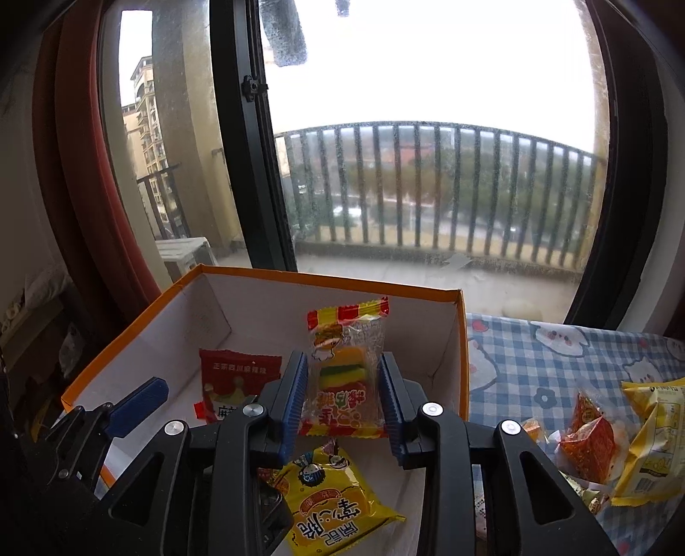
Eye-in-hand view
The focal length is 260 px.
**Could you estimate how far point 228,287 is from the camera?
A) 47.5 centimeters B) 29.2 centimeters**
B

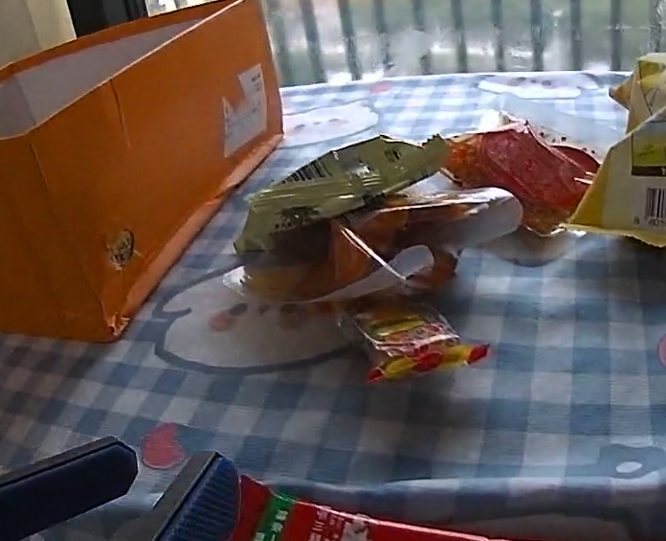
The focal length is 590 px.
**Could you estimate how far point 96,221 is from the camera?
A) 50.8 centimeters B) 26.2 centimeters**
B

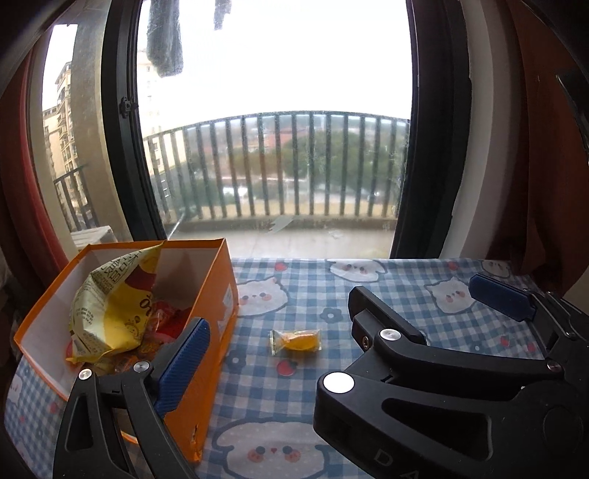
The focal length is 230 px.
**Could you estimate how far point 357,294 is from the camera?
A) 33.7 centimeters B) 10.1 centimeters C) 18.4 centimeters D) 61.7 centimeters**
B

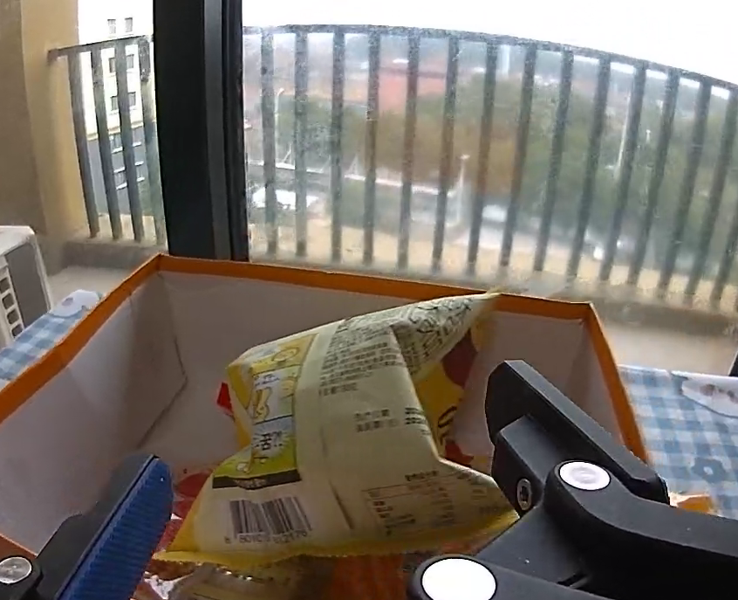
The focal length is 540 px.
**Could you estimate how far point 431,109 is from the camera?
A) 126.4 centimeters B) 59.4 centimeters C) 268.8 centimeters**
B

